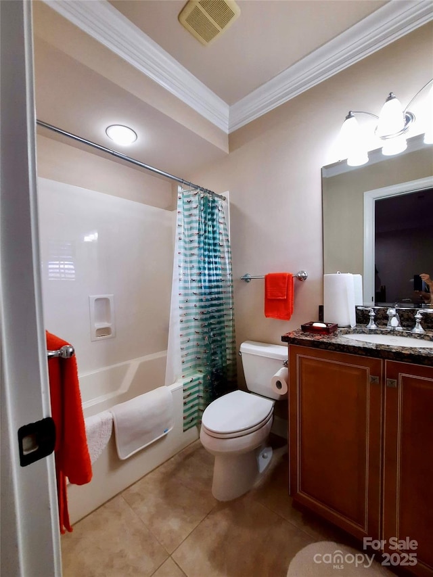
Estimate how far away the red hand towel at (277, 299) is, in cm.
162.8
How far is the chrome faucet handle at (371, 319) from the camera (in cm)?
130.1
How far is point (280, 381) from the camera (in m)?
1.32
